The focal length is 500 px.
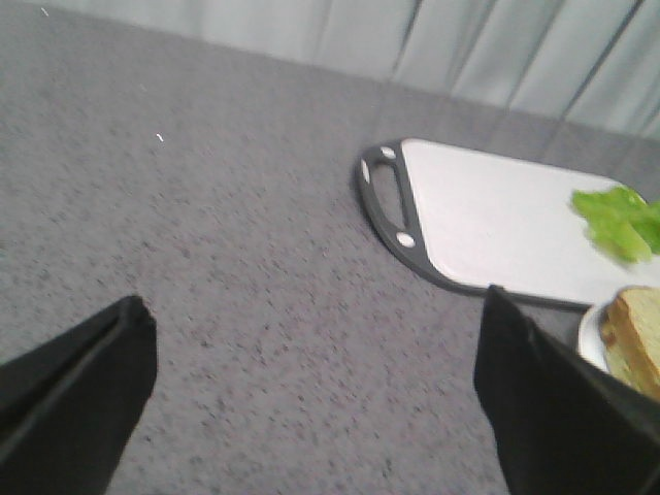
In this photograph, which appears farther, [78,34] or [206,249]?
[78,34]

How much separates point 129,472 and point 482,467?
7.51 inches

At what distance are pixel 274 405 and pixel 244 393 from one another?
0.019 m

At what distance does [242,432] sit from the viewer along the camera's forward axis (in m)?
0.274

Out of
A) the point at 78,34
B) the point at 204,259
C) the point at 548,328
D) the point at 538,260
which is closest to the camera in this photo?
the point at 204,259

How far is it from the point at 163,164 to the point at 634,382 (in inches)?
15.77

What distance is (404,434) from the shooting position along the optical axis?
0.972ft

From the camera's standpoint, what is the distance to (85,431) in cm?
8.0

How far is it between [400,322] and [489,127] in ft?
1.368

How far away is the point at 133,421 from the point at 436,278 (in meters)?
0.329

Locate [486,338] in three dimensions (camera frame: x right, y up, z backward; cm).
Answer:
(3.3, -2.5, -10.9)

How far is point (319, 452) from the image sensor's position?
27.5 cm

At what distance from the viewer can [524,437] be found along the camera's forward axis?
0.091 m

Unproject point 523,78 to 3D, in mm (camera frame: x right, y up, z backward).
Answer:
(283, 215, -750)

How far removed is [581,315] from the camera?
42.1cm

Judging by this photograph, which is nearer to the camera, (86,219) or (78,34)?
(86,219)

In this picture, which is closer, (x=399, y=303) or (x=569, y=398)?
(x=569, y=398)

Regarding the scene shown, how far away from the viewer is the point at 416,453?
28.9cm

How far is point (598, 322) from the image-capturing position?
1.298 ft

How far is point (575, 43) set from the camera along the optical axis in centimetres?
71.1

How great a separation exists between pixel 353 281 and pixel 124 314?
0.972 ft

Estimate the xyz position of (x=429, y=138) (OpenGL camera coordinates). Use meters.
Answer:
(0.120, 0.104, -0.615)

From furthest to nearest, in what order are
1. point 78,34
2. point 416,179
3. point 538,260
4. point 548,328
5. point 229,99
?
point 78,34, point 229,99, point 416,179, point 538,260, point 548,328
